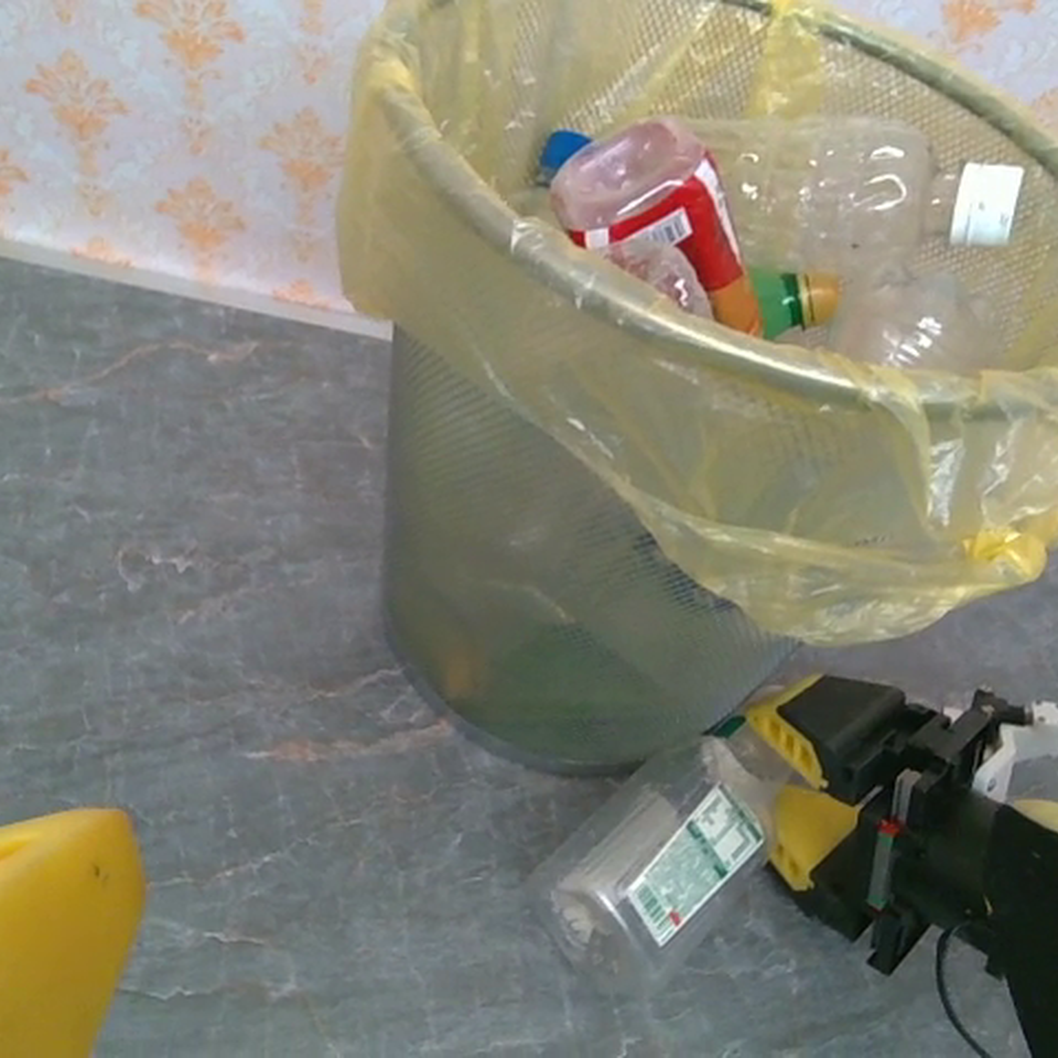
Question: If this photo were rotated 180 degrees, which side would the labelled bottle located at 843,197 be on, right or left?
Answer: Left.

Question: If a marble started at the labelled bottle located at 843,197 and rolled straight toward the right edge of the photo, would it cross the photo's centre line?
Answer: No.

